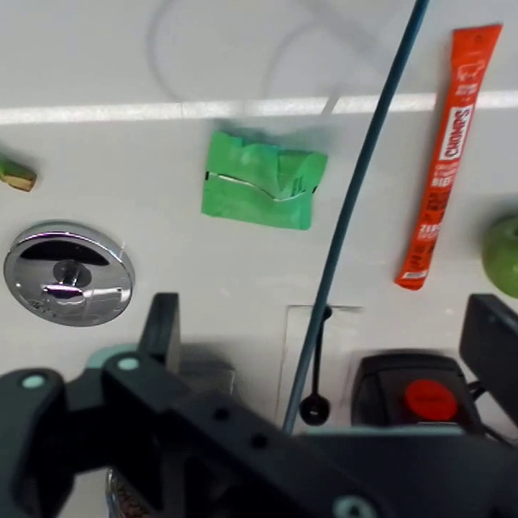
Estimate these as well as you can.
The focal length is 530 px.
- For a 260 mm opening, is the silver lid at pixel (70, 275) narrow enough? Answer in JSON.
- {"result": true}
